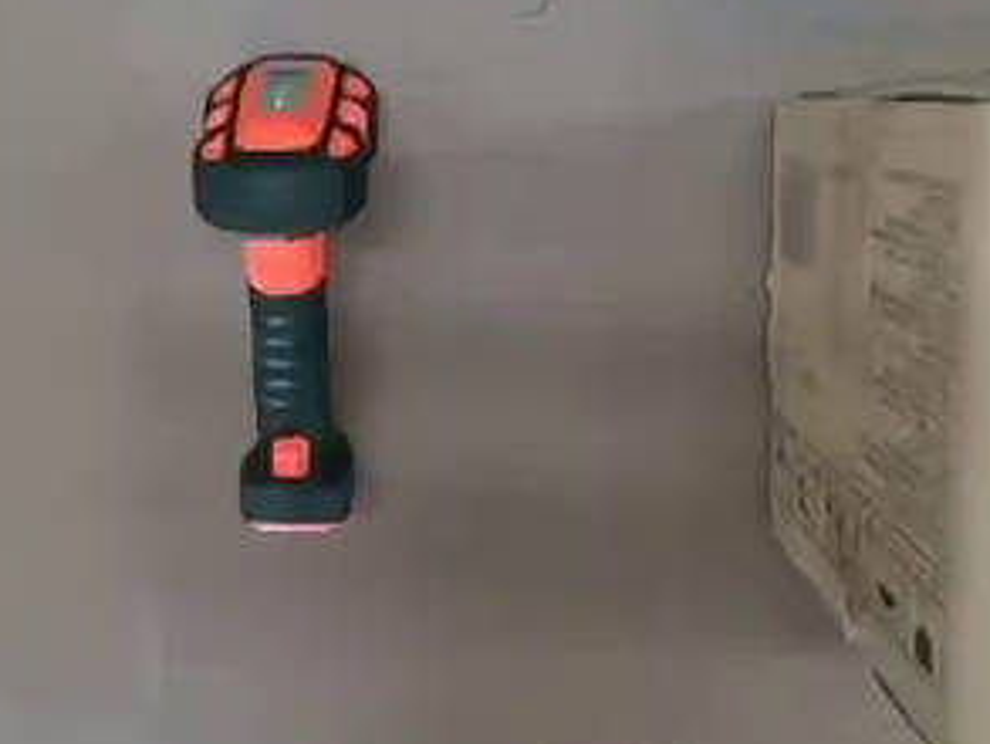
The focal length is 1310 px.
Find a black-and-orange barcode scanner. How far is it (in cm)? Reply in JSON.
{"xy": [285, 157], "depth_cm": 49.7}
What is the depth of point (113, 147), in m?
0.590
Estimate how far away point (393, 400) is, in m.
0.607
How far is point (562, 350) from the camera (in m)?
0.596
